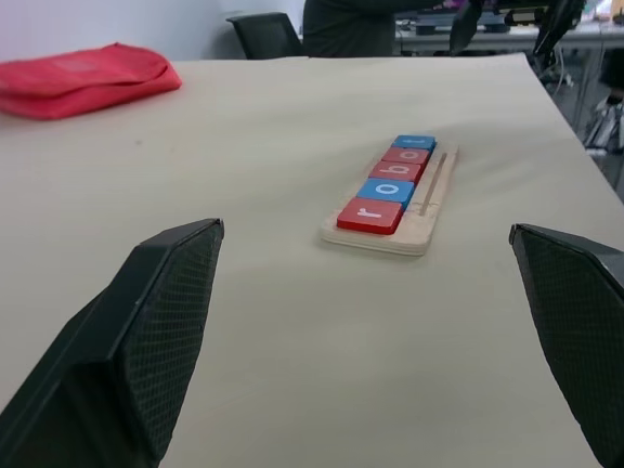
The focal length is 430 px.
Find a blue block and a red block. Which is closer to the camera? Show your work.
Blue block: at (392, 191), depth ≈ 24.1 cm
Red block: at (367, 216), depth ≈ 21.7 cm
Comparison: 21.7 < 24.1
Closer: red block
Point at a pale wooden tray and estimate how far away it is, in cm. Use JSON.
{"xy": [411, 239], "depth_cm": 20.5}
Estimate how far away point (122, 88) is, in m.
0.516
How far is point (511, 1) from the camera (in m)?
0.324
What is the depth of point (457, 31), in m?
0.375
